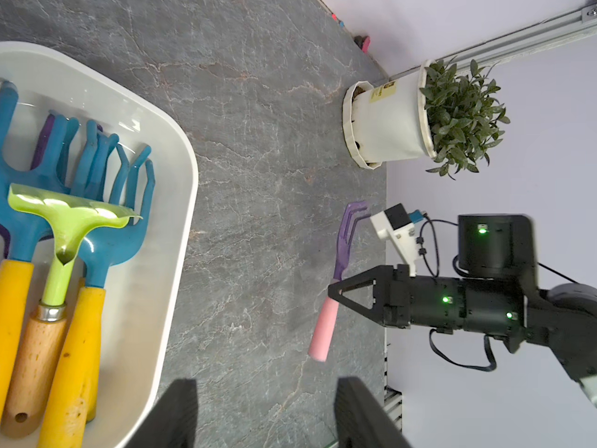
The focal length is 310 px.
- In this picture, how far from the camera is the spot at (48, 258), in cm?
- Roughly 21.5 centimetres.
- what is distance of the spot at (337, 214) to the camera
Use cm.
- About 57.7 centimetres from the camera.
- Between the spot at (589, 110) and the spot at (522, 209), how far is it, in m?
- The distance is about 0.192 metres.
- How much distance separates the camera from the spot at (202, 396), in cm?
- 33.8 centimetres, roughly.
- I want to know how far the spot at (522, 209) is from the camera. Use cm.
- Around 68.2 centimetres.
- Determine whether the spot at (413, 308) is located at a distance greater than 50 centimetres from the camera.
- No.
